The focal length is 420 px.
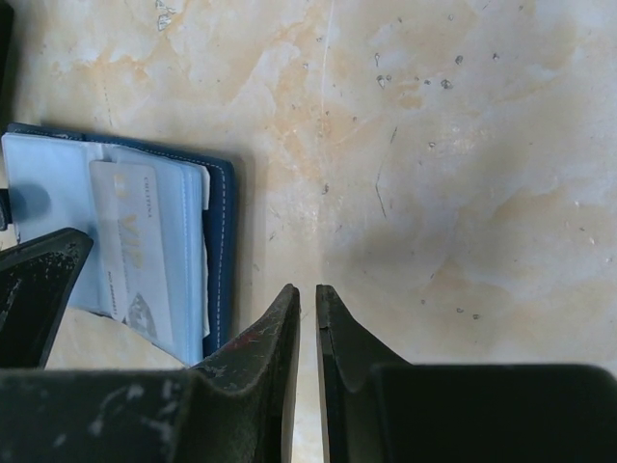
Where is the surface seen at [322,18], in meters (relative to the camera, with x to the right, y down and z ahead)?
(0.005, -0.072, 0.141)

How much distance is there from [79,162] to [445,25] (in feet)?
0.588

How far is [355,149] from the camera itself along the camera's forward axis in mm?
147

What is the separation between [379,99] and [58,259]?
0.172 metres

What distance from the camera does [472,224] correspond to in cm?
13.2

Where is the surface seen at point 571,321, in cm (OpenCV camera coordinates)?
(8.0, 2.7, 12.4)

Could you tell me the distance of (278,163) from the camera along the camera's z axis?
16.4 cm

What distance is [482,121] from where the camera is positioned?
0.405ft

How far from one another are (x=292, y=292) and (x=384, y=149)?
57mm

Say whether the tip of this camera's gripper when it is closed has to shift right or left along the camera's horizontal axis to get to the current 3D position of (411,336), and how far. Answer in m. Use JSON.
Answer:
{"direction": "right", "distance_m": 0.038}

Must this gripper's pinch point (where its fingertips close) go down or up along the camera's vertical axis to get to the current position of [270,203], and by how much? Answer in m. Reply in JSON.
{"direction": "up", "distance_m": 0.033}

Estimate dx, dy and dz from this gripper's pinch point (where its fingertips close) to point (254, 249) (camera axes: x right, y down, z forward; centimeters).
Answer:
(-2.4, -1.4, 3.2)

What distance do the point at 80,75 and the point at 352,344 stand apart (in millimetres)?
202

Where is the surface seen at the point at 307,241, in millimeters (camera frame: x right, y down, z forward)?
(0, 4, 166)

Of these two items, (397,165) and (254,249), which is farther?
(254,249)

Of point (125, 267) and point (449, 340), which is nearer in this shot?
point (449, 340)

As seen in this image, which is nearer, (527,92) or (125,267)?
(527,92)

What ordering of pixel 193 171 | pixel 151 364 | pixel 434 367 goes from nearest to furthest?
1. pixel 434 367
2. pixel 193 171
3. pixel 151 364

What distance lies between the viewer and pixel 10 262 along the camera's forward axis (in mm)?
192

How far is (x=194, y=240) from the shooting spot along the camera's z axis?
0.174 metres

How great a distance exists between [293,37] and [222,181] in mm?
60

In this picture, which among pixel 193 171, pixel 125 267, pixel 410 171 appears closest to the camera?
pixel 410 171

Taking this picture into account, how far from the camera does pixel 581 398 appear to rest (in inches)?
1.24

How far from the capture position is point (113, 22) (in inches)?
7.54

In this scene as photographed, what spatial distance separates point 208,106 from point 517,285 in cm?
13.6

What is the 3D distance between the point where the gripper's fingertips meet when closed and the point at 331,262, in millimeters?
19

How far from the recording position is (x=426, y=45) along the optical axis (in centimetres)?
12.6
